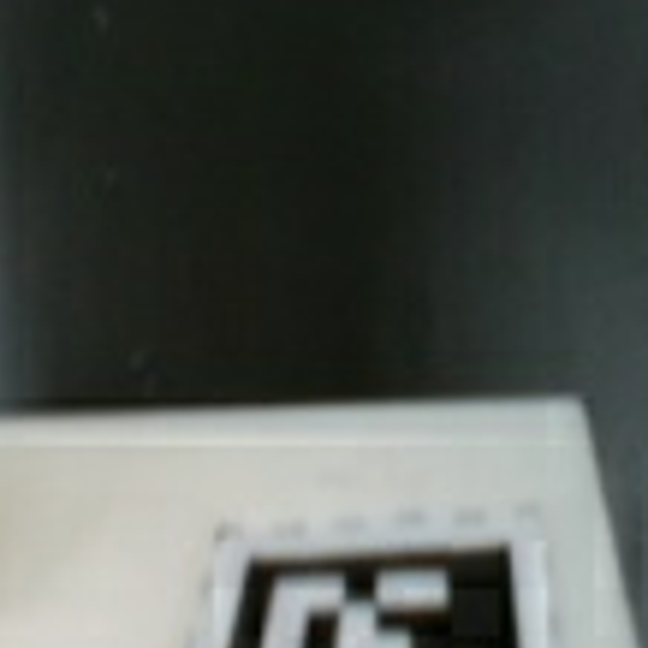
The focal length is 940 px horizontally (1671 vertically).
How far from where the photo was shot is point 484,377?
0.453ft

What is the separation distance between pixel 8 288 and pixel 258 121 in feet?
0.128

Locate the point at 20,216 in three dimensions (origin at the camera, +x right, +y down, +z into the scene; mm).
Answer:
(-42, -9, 142)

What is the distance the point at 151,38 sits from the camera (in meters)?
0.135

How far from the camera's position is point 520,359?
0.449ft

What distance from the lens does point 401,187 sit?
13.4 cm

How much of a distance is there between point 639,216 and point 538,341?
1.8cm

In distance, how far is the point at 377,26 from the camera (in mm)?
131

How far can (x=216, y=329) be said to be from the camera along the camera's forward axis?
0.464ft

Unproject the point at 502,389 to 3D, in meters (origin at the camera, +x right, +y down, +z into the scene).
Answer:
(0.027, 0.006, 0.138)

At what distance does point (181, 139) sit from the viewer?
137 mm

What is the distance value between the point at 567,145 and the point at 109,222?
0.215 ft

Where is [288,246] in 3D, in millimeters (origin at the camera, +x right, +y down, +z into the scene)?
(-5, -6, 138)

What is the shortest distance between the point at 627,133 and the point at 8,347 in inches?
3.59

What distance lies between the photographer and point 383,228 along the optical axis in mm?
136

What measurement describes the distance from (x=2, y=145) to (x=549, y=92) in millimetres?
77

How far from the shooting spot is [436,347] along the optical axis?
13.8 centimetres
